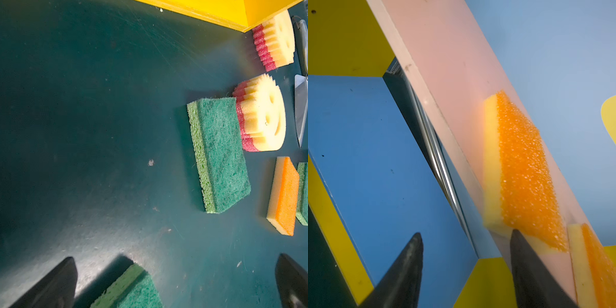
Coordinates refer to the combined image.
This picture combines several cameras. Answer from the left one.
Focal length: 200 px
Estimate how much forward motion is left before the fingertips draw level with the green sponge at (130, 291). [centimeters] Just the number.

2.0

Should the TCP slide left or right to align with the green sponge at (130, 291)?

left

